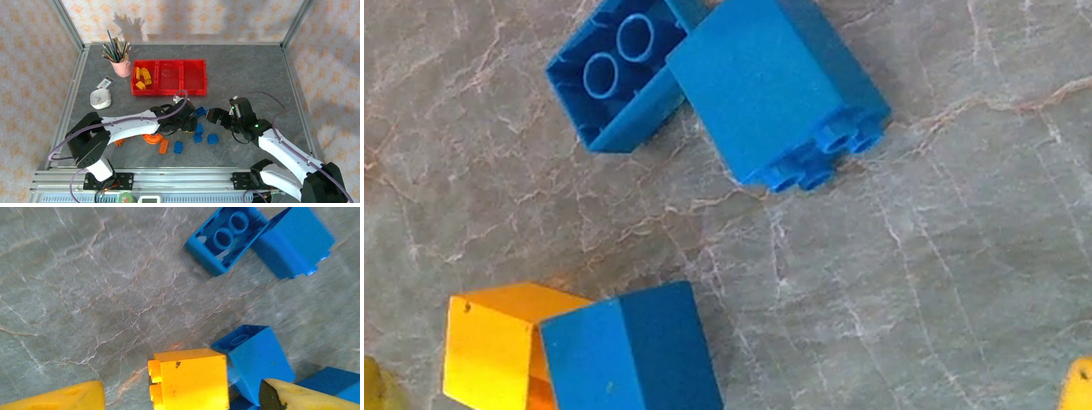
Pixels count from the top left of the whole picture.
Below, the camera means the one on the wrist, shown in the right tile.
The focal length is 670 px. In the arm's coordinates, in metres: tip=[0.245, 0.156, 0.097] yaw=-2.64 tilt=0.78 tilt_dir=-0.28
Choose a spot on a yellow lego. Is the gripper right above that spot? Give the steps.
Yellow lego: pixel (495, 355)
Spot straight below the gripper: (922, 303)
Error right in the picture ≈ -0.116 m
Error up in the picture ≈ -0.023 m
Picture right, in the arm's axes = (cos(yaw), sin(yaw)) = (cos(-2.64), sin(-2.64)) = (-0.877, -0.481)
Picture up, in the arm's axes = (-sin(yaw), cos(yaw)) = (0.481, -0.877)
Move = error right × picture right + error up × picture up = -0.116 × (-0.877, -0.481) + (-0.023) × (0.481, -0.877) = (0.091, 0.076) m
New position = tip + move = (0.245, 0.156) + (0.091, 0.076) = (0.336, 0.232) m
Length of the move = √(0.091² + 0.076²) = 0.119 m
Lined up (within 0.02 m)? 0.119 ≥ 0.02, so no
